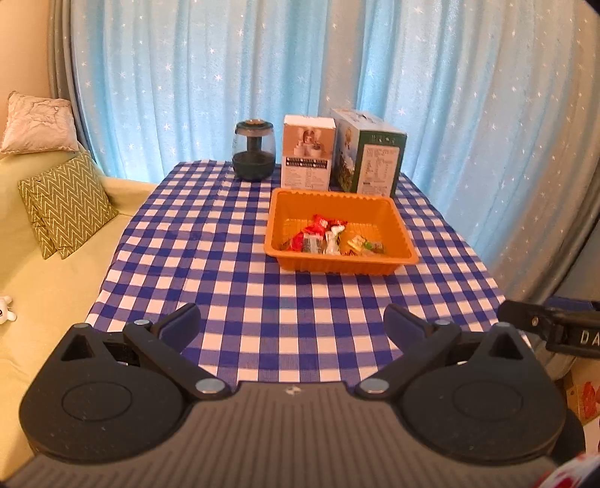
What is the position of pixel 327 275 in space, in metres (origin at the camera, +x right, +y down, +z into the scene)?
(0.064, 0.067, 0.506)

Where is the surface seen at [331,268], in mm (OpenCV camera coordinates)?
(70, 52, 495)

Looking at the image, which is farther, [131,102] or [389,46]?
[131,102]

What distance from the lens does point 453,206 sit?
960 millimetres

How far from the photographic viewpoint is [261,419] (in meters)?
0.049

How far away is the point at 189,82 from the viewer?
36.04 inches

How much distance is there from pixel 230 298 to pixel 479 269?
0.538 meters

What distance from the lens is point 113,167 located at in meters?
1.211

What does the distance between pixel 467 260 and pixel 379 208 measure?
0.248 m

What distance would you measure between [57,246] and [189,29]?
100.0 cm

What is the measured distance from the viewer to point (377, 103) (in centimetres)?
83.6

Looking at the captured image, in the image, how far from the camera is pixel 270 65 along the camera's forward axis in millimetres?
831

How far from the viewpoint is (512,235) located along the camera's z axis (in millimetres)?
1017

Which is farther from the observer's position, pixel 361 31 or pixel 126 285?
pixel 361 31

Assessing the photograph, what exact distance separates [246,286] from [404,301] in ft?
0.916

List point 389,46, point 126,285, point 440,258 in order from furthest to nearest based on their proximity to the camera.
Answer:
point 389,46 > point 440,258 > point 126,285

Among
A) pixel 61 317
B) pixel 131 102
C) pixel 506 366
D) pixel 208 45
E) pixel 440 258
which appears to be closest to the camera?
pixel 506 366

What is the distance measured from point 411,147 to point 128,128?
1.219m

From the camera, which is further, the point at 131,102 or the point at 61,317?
the point at 131,102

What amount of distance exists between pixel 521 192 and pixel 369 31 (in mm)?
886

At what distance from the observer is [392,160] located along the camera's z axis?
63.8 centimetres

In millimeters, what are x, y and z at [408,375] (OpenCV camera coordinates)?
(30, 35, 62)

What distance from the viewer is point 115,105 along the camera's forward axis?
102.3cm
